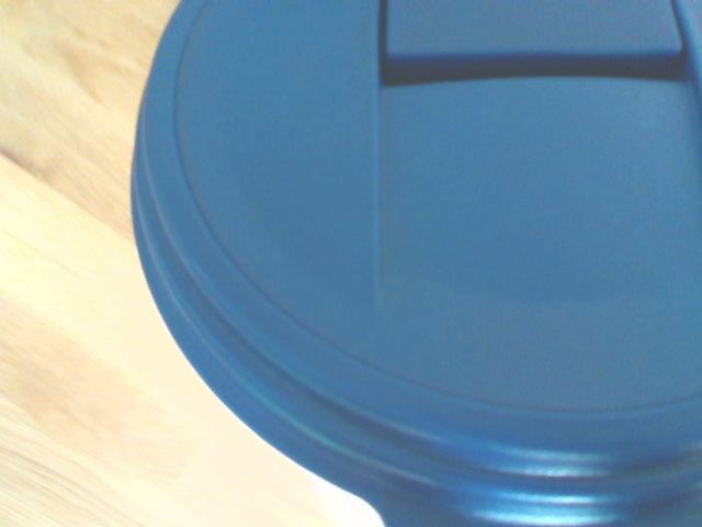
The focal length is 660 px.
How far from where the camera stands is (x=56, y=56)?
13.57 inches

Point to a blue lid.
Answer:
(439,253)

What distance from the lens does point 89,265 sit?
353 millimetres

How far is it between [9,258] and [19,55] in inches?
4.08

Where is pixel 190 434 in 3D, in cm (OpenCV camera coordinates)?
(-8.9, 9.7, 36.8)

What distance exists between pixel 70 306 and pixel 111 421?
6.5cm

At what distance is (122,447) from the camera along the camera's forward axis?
0.362m

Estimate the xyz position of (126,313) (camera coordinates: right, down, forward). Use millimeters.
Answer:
(-121, 30, 358)

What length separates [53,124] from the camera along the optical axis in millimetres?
346

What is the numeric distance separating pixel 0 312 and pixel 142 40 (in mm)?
159

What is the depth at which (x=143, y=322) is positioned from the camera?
1.181 feet

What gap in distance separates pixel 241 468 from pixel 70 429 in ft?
0.306

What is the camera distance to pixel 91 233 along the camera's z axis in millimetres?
352

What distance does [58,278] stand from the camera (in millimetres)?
350

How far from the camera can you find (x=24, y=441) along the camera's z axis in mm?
352
